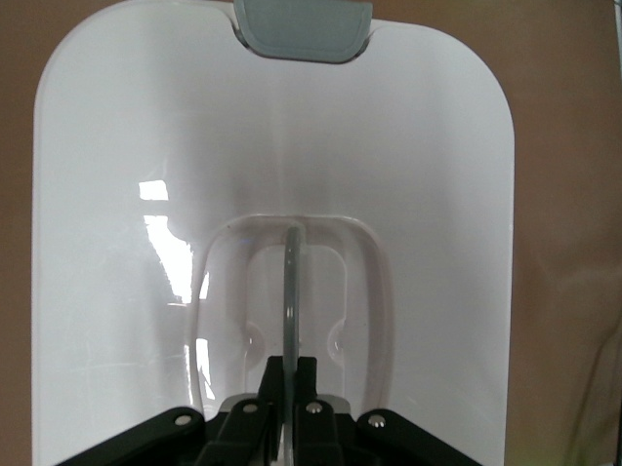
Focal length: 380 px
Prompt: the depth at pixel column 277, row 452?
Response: It's about 12.3 cm away.

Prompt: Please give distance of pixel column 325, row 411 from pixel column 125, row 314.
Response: My estimate is 11.5 cm.

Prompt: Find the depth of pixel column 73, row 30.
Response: Around 16.2 cm.

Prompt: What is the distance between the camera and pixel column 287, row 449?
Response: About 12.5 cm.

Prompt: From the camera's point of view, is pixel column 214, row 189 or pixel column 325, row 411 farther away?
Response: Pixel column 214, row 189 sits farther back.

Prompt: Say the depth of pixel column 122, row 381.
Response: About 17.8 cm from the camera.

